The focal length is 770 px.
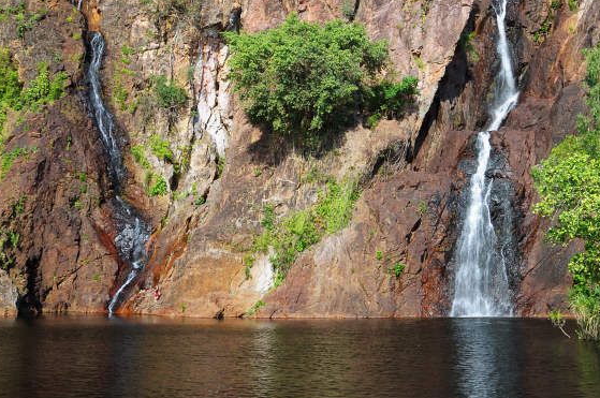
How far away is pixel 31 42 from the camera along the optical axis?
2780 inches

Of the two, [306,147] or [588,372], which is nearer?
[588,372]

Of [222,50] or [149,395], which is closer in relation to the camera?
[149,395]

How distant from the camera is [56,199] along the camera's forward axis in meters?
62.6

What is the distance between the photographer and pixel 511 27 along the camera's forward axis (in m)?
67.4

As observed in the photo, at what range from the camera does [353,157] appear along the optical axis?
61.1m

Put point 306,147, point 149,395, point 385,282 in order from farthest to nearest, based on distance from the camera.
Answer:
point 306,147, point 385,282, point 149,395

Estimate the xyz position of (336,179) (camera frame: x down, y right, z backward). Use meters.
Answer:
(-1.54, 2.90, -60.96)

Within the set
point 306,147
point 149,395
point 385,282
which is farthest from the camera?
point 306,147

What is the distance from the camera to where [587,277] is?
30067 millimetres

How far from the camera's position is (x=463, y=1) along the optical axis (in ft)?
209

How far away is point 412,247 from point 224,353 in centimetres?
2301

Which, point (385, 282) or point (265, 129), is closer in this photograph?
point (385, 282)

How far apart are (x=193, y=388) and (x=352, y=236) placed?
30.7 m

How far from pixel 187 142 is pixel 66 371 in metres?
44.1

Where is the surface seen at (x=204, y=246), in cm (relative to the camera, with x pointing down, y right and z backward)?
(347, -708, -5882)

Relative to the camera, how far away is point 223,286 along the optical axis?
188ft

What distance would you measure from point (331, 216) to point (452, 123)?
13.4 meters

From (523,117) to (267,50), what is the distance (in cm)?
2096

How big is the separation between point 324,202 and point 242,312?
1058 cm

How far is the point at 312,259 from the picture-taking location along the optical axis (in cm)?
5559

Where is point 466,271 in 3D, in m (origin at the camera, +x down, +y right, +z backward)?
(5.06, 11.59, -53.74)

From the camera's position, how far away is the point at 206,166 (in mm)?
67506
